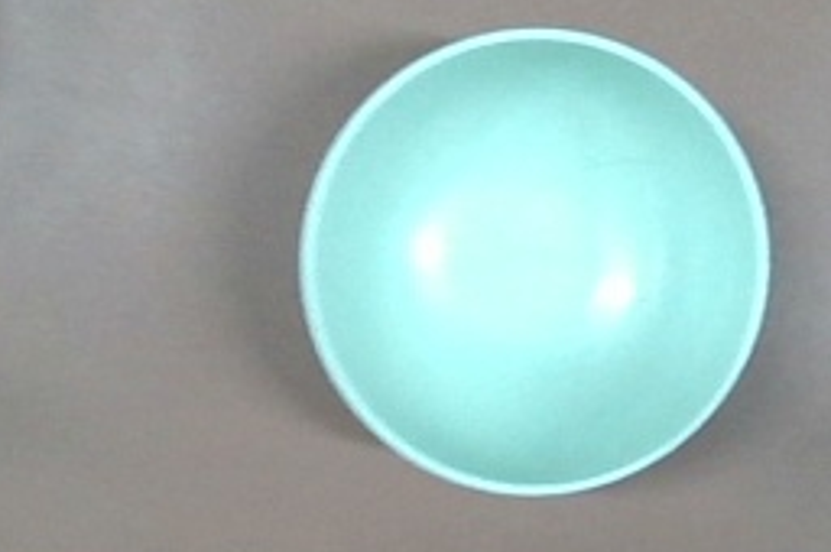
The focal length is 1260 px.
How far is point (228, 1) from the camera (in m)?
0.41
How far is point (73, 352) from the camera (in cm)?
41.8
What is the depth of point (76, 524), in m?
0.42
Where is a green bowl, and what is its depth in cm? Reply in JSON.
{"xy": [533, 248], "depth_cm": 40.7}
